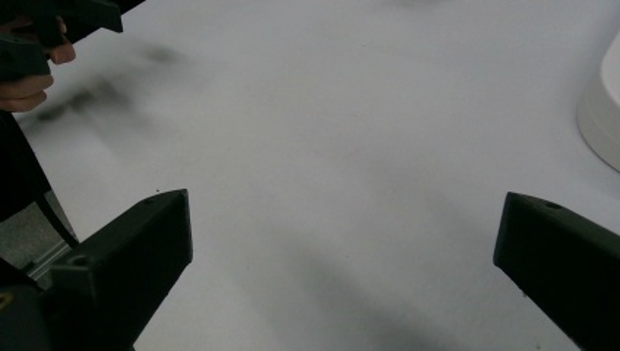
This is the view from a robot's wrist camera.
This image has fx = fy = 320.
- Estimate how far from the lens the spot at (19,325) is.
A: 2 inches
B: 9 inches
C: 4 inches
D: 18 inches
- A
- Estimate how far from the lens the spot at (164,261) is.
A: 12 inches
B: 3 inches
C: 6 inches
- B
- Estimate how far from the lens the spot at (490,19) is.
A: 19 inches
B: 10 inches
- B
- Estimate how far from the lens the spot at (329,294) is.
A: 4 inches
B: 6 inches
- B
